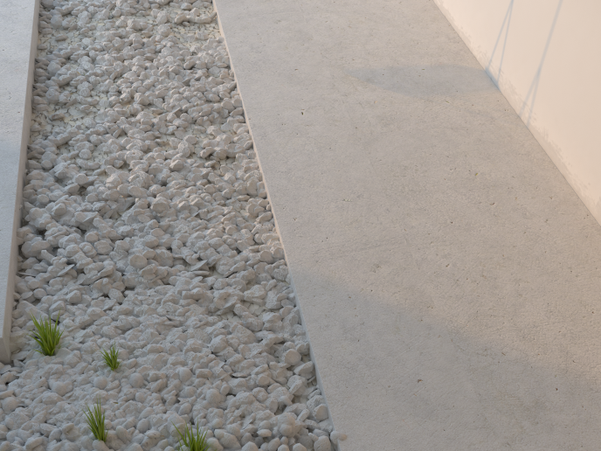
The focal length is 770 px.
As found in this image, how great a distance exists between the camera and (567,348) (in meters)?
2.21

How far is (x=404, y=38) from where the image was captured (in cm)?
360

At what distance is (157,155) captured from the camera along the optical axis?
2.82m

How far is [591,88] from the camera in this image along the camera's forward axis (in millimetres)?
2646

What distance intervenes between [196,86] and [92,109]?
440mm

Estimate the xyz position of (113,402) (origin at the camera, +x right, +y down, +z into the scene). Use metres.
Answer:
(-0.49, 0.46, 1.97)

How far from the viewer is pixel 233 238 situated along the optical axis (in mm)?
2515

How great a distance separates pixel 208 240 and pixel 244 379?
1.91ft

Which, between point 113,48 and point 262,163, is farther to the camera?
point 113,48

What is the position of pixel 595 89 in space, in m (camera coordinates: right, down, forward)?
(0.97, -0.45, 2.63)

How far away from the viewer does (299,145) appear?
2893 millimetres

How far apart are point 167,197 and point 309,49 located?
3.85ft

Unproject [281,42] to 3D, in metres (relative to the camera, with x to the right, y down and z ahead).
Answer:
(-0.09, -0.82, 3.50)

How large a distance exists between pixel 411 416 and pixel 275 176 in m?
1.07

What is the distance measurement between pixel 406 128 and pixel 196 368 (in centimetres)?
140

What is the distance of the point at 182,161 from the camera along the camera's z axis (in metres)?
2.81

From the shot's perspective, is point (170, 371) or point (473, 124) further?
point (473, 124)

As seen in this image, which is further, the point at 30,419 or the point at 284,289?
the point at 284,289

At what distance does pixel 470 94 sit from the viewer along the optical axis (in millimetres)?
3252

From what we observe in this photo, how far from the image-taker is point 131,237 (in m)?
2.50

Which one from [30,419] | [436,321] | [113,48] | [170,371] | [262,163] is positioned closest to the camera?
[30,419]

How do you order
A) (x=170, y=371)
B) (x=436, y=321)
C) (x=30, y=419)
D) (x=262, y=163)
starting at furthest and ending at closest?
1. (x=262, y=163)
2. (x=436, y=321)
3. (x=170, y=371)
4. (x=30, y=419)

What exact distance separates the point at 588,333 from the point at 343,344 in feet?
2.36
